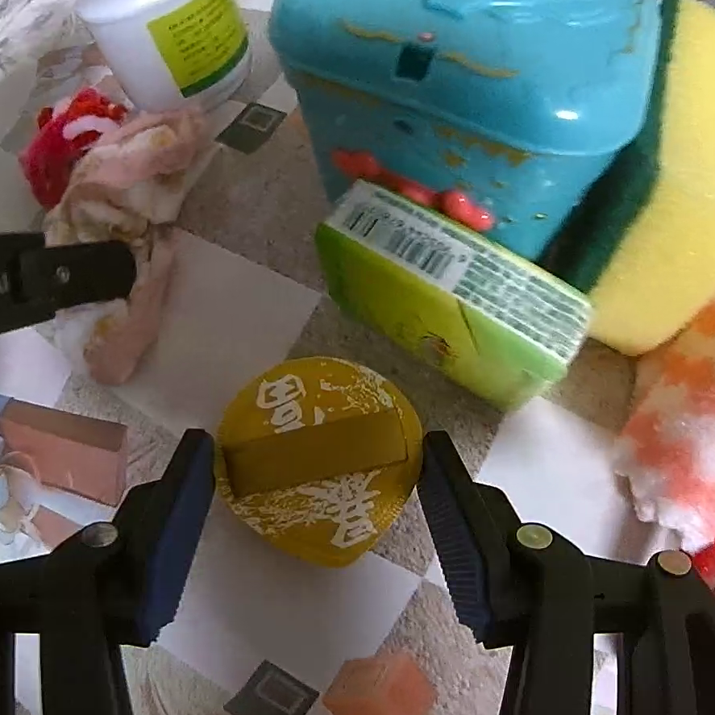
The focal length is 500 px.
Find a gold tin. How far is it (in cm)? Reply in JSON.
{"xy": [318, 460], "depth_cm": 11.1}
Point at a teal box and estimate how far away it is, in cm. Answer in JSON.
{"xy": [463, 65], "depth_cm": 7.4}
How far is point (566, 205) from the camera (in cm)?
9.2
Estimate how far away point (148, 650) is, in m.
0.12
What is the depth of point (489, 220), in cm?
10.5
